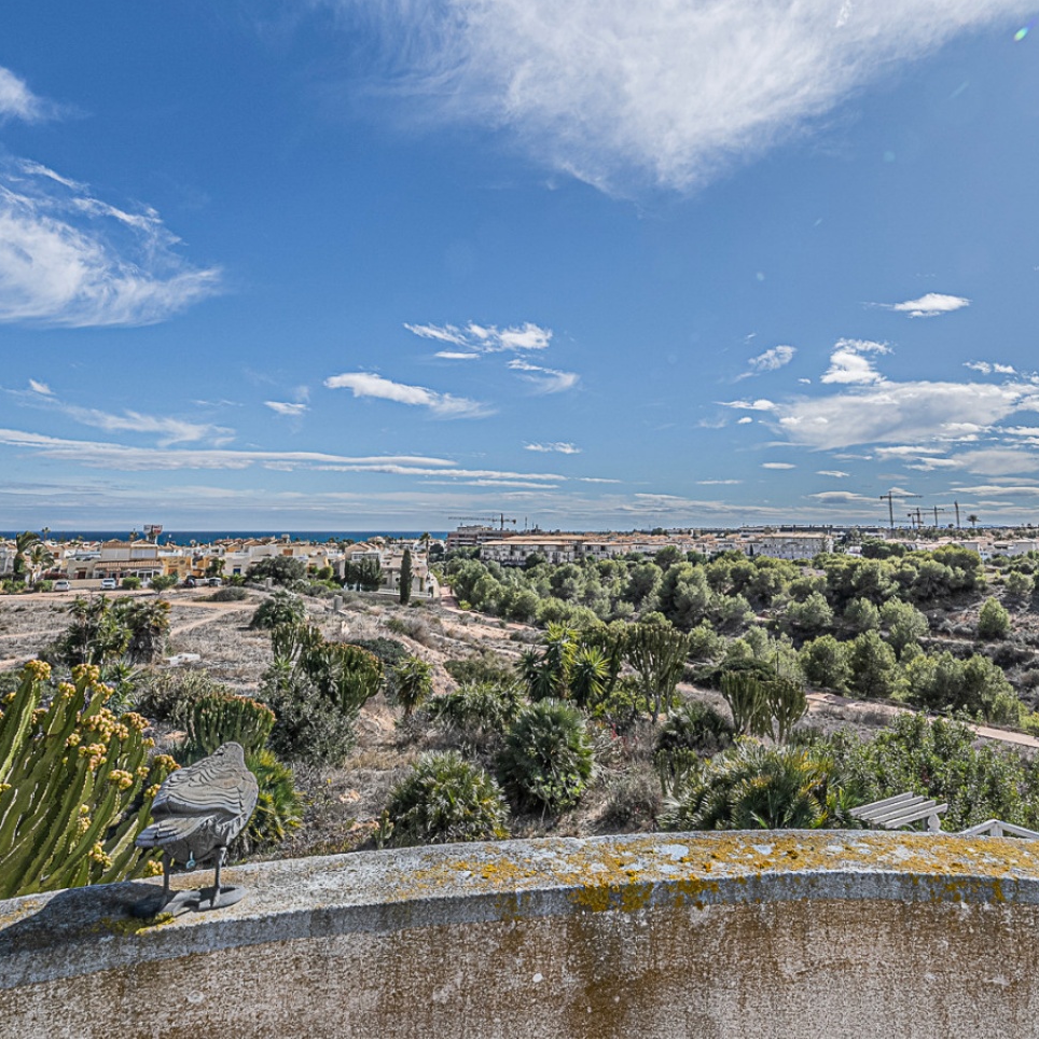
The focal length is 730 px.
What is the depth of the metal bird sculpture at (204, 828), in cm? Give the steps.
Edge pixels: (228, 741), (201, 909)
Real span ≈ 37.5 cm
Span in the image = √((228 - 201)² + (909 - 741)²) = 170 px
Depth = focal length × real span / span in the image = 730 × 37.5 / 170 = 161.0 cm
